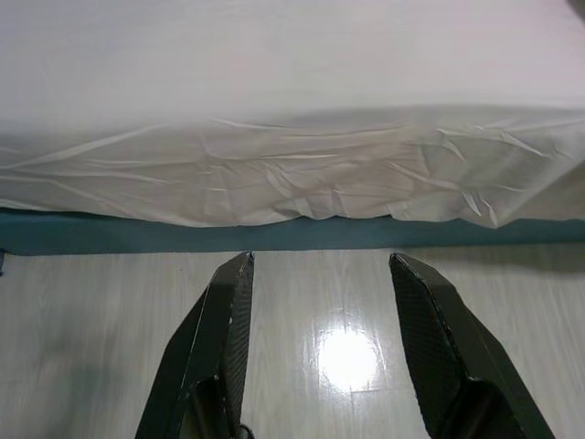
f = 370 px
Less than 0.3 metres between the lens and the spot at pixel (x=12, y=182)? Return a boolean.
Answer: false
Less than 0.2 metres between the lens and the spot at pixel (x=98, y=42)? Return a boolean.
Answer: false
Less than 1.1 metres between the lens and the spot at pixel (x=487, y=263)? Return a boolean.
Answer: true
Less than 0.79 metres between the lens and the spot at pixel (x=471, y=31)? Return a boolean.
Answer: true
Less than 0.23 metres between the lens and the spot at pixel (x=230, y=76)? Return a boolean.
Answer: false
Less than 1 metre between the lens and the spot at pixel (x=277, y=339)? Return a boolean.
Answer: true
